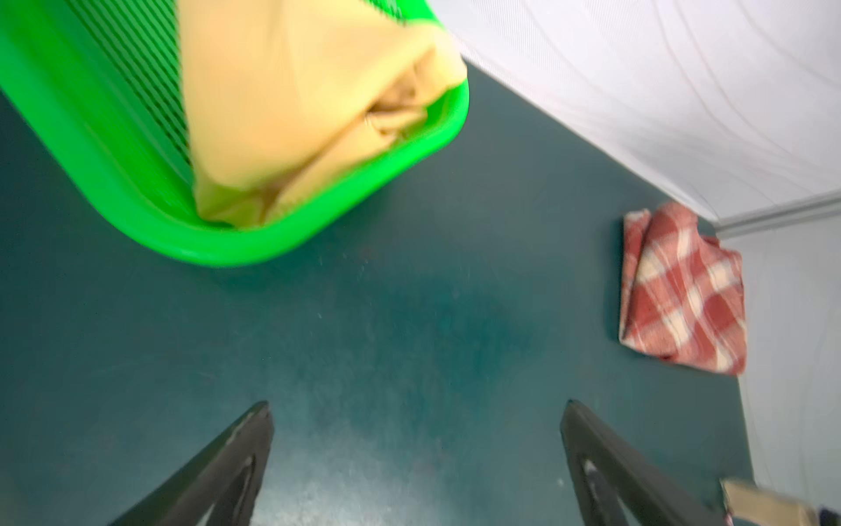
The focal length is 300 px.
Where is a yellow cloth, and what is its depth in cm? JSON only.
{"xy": [308, 79], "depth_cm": 19.2}
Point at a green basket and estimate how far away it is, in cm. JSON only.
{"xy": [89, 55], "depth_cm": 22.4}
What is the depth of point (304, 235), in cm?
17.3
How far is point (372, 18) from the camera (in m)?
0.225
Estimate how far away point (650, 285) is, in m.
0.417
